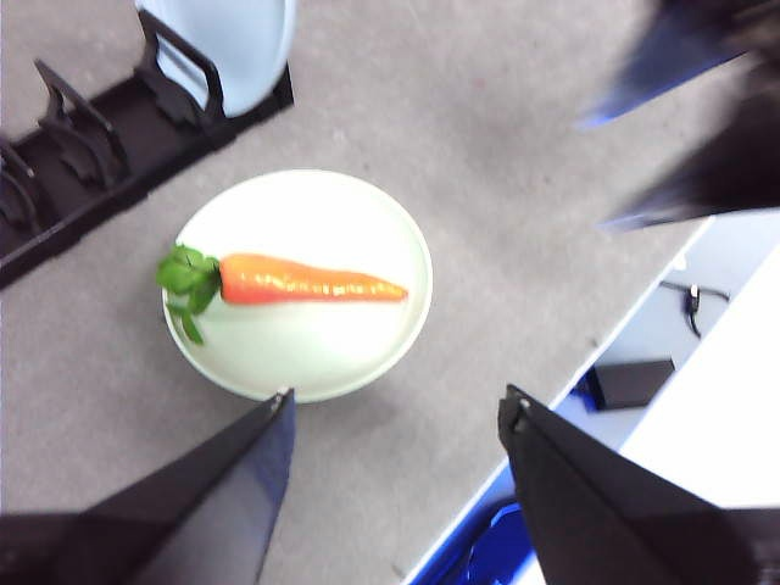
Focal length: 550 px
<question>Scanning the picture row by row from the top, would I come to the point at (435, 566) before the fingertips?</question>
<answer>no</answer>
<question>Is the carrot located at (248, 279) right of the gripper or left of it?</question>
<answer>left</answer>
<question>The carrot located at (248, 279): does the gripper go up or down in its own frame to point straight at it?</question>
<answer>down</answer>
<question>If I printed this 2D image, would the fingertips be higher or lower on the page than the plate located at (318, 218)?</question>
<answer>lower</answer>
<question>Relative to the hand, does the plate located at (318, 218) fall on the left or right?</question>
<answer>left</answer>
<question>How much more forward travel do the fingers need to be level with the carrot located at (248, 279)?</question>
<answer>10.8 inches</answer>
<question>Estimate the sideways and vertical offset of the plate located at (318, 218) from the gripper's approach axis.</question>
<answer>2.7 inches left, 1.3 inches down</answer>
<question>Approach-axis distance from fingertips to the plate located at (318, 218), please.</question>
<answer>13.7 inches</answer>
